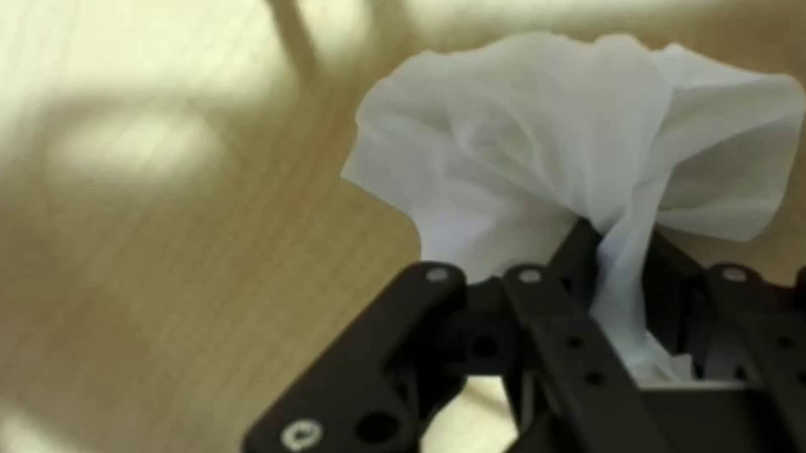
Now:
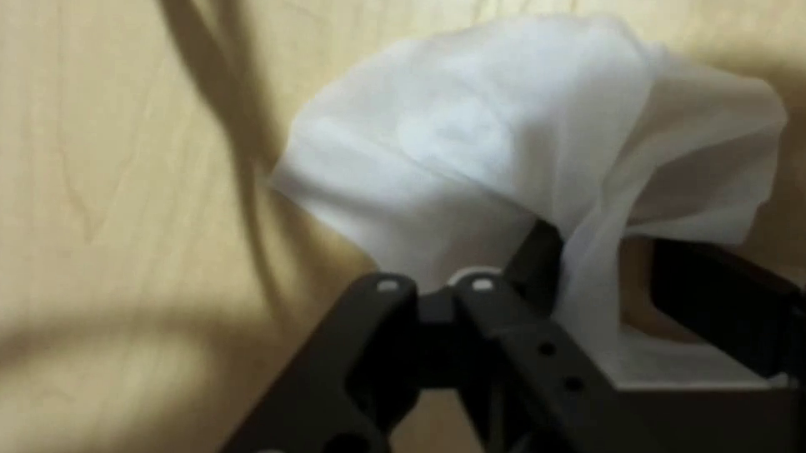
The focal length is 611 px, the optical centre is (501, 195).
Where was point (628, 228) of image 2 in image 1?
moved
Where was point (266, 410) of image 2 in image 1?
on the gripper
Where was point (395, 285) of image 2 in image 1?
on the gripper
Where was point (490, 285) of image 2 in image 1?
on the gripper
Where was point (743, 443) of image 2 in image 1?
on the gripper
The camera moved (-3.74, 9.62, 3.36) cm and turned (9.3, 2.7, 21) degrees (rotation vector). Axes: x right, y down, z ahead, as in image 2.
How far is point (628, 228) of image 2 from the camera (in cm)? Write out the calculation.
Match in image 1: it moved, so can't triangulate
Depth by eye ≈ 15.0 cm
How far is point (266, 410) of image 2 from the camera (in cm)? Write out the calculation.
Match in image 1: it moves with the camera, so can't triangulate
Depth by eye ≈ 8.9 cm
